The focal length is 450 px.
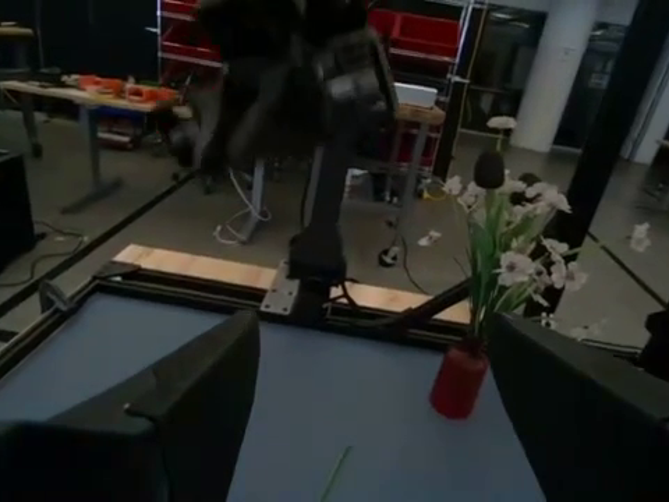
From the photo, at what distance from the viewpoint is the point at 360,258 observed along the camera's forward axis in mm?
2882

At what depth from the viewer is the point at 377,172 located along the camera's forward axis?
11.532ft

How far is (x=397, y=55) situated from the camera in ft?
12.755

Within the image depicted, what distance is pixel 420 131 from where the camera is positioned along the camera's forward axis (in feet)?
8.999

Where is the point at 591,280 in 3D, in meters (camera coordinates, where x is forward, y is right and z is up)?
(3.150, 1.813, -0.211)

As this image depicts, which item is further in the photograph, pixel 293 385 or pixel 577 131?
pixel 577 131

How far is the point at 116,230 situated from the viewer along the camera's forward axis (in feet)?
9.083

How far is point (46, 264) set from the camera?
7.632ft

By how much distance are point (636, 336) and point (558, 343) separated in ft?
9.976

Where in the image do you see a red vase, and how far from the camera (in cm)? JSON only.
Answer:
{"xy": [456, 379], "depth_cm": 60.0}

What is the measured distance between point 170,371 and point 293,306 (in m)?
0.702

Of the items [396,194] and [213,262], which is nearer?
[213,262]

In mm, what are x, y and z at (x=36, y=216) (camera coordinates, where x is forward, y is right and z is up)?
(2768, -1833, 210)

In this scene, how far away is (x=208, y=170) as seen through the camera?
28.1 cm

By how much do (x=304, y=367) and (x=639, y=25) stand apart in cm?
62.0

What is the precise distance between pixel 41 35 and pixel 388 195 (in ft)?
10.289

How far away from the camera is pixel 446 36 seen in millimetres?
3978

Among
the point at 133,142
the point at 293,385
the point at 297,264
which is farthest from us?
the point at 133,142
